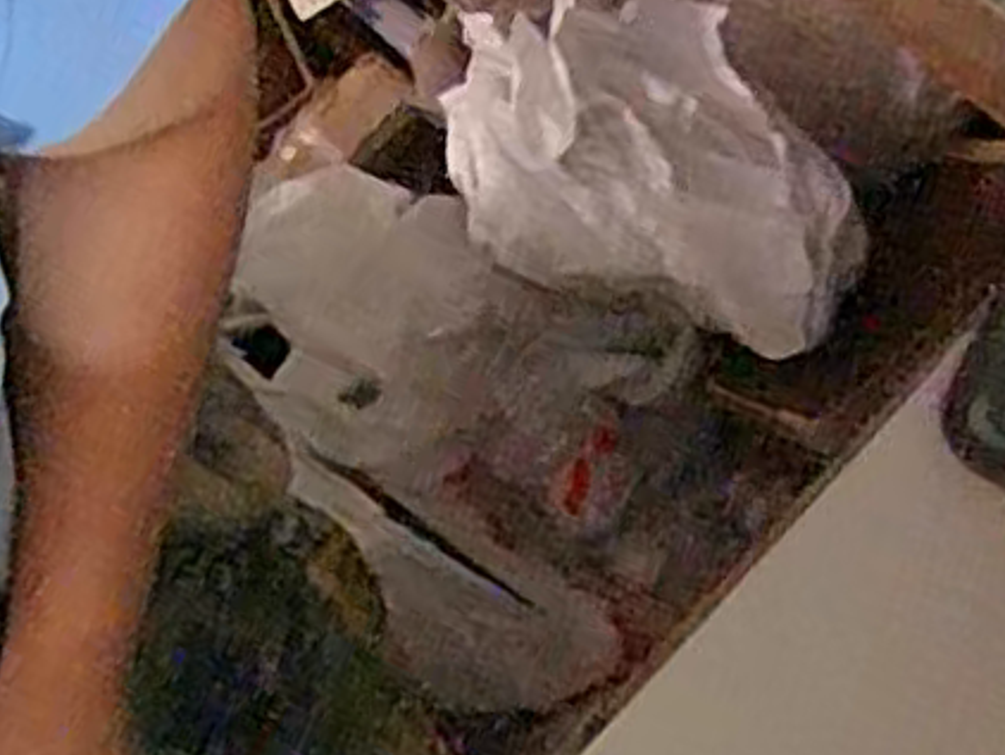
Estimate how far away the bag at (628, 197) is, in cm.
76.0
